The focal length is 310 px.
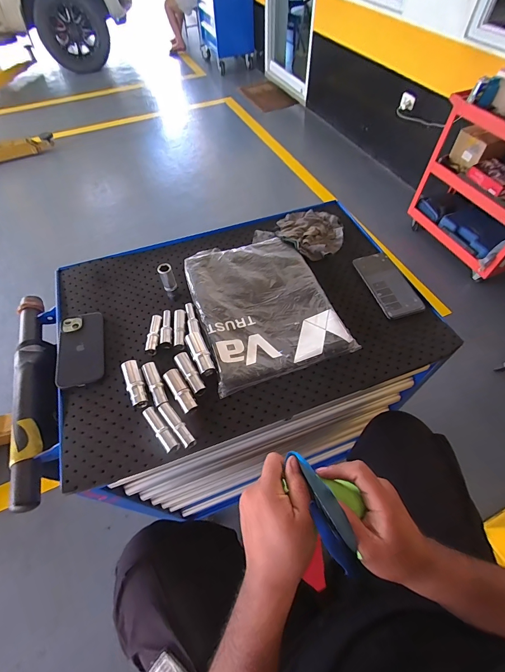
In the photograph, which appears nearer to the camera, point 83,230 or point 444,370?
point 444,370

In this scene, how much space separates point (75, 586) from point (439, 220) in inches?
104.30

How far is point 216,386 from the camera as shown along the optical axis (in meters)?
0.512

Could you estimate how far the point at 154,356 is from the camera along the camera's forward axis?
54.8 centimetres

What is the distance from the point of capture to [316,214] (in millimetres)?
752

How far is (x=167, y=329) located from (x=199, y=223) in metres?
1.995

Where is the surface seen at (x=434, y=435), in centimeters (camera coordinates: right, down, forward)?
(32.7, 18.0, 55.6)

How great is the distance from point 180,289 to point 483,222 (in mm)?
1857

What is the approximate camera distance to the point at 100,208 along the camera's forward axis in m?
2.471

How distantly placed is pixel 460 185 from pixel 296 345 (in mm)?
1826

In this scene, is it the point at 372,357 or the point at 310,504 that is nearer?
the point at 310,504

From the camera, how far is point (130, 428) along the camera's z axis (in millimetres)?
481

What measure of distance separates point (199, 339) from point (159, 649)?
0.427m

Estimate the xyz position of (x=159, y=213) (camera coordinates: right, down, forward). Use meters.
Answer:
(-0.664, -0.873, 2.260)

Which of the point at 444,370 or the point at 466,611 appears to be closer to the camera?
the point at 466,611

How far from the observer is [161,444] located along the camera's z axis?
1.485ft

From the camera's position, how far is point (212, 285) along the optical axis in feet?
2.029

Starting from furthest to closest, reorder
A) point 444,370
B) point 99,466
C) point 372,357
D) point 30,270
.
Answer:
point 30,270, point 444,370, point 372,357, point 99,466

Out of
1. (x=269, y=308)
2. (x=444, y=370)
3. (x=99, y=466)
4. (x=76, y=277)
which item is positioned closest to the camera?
(x=99, y=466)

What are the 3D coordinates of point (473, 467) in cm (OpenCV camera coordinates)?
(125.7, 74.8, 175.1)

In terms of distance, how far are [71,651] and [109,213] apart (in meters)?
2.469

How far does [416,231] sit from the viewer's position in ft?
7.113

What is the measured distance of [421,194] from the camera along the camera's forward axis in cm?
214.3
